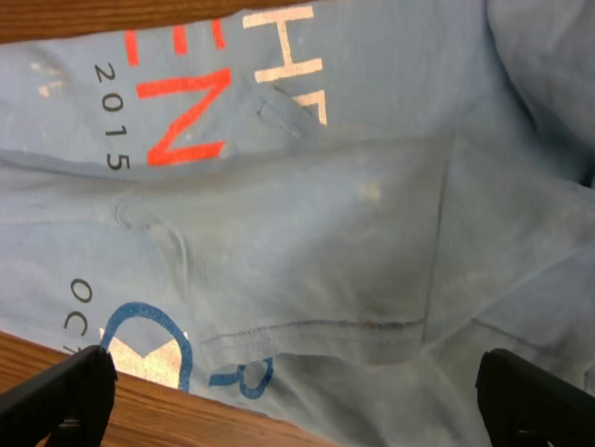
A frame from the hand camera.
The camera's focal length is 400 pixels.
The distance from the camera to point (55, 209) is 23.6 cm.
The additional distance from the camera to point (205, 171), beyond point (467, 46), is 3.6 cm.
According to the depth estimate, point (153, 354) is 22.4 cm from the camera.
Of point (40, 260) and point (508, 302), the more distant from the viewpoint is point (40, 260).
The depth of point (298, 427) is 20.4 cm.
